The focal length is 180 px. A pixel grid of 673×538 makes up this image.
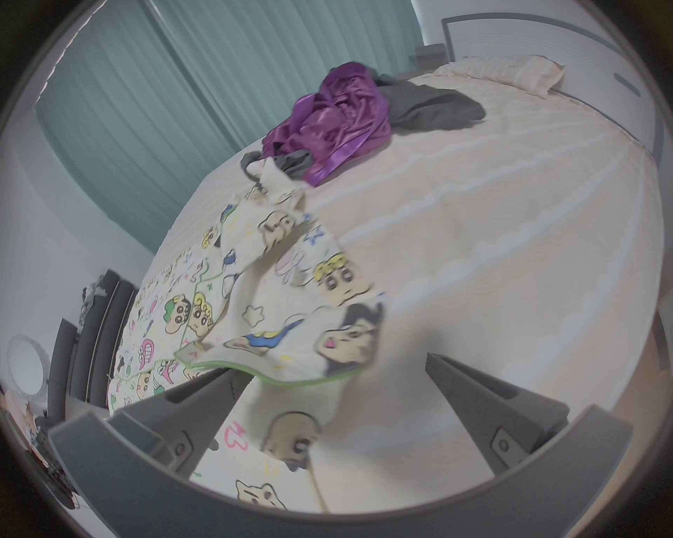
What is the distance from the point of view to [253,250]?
16.7cm

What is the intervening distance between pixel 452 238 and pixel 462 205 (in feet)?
0.140

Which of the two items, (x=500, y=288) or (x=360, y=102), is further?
(x=360, y=102)

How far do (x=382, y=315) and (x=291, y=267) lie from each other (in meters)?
0.094

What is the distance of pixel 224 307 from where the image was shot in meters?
0.166

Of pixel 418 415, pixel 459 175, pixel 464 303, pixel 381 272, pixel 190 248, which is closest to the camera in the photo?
pixel 418 415

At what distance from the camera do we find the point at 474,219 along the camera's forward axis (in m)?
0.129

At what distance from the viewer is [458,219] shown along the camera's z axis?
135 millimetres

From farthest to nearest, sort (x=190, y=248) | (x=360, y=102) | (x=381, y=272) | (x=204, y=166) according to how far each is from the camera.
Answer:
1. (x=204, y=166)
2. (x=190, y=248)
3. (x=360, y=102)
4. (x=381, y=272)

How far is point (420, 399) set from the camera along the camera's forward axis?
0.082 m

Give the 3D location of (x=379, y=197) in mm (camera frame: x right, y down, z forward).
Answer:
(47, -78, 188)

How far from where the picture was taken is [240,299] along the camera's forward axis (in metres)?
0.158

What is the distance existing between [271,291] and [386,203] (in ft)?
0.469

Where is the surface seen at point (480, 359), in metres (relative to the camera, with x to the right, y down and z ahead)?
(0.082, 0.051, 0.080)

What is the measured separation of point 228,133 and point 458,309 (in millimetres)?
1703

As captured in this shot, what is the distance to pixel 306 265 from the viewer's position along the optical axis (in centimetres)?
16.1

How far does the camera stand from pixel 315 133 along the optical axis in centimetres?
22.4

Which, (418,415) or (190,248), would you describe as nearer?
(418,415)

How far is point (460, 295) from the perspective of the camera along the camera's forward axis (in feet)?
0.341

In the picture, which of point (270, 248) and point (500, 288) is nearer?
point (500, 288)

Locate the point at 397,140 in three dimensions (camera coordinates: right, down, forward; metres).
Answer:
(0.101, -0.212, 0.254)

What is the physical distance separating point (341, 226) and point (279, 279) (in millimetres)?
81

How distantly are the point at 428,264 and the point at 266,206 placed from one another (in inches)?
6.50
